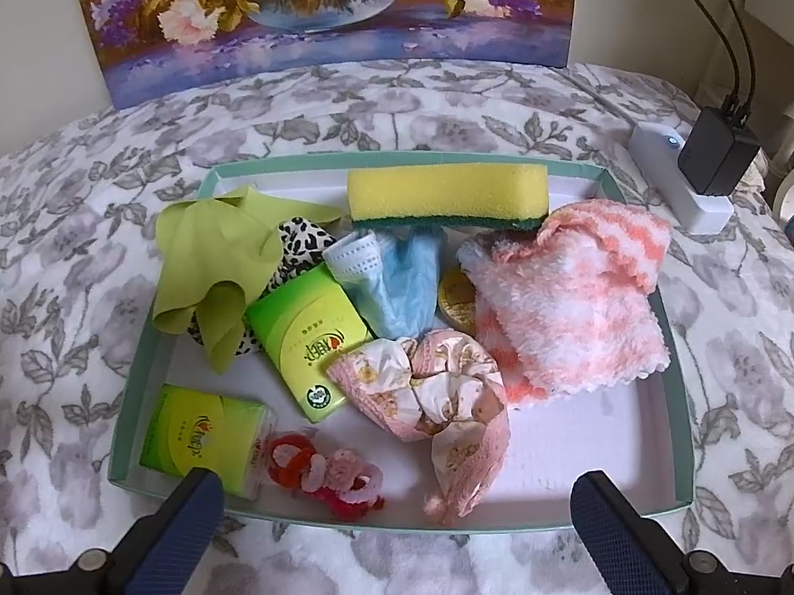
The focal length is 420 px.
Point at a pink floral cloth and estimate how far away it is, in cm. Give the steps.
Pixel: (437, 387)
Endpoints: (392, 340), (492, 480)
Span in the image = √((492 - 392)² + (480 - 340)²) = 172 px
Real span ≈ 7.5 cm
Distance = focal length × real span / span in the image = 420 × 7.5 / 172 = 18.3 cm
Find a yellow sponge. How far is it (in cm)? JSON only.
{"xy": [501, 196], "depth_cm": 16.8}
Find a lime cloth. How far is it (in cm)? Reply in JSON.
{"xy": [221, 245], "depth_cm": 19.1}
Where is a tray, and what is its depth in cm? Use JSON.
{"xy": [633, 433], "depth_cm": 19.8}
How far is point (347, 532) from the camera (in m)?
0.19
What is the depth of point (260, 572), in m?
0.18
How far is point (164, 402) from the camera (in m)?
0.19
